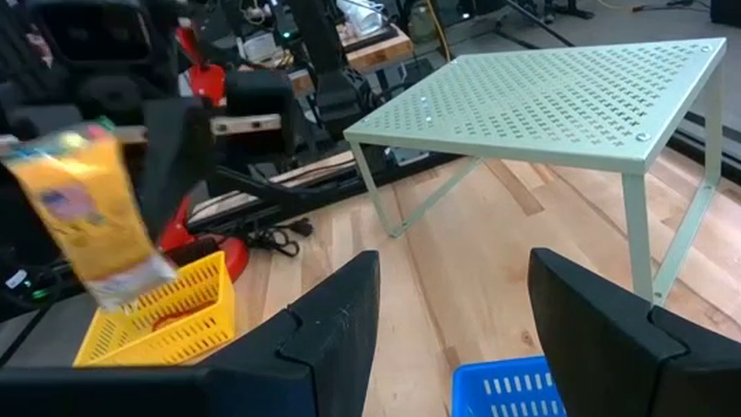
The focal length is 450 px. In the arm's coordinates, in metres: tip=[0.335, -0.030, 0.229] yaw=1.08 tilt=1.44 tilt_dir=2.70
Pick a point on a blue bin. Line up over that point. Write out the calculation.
Blue bin: pixel (508, 408)
Where the gripper would land: below the image
Offset right in the image ≈ -0.020 m
Offset up in the image ≈ 0.120 m
Image right, in the arm's axes = (cos(yaw), sin(yaw)) = (cos(1.08), sin(1.08)) = (0.471, 0.882)
Image up, in the arm's axes = (-sin(yaw), cos(yaw)) = (-0.882, 0.471)
Move = offset right × image right + offset up × image up = -0.020 × (0.471, 0.882) + 0.120 × (-0.882, 0.471) = (-0.115, 0.039) m
Goal = tip + move = (0.335, -0.030) + (-0.115, 0.039) = (0.220, 0.009) m
Length of the move = √((-0.115)² + 0.039²) = 0.121 m
Lined up before moving (within 0.02 m)? 0.121 ≥ 0.02, so no
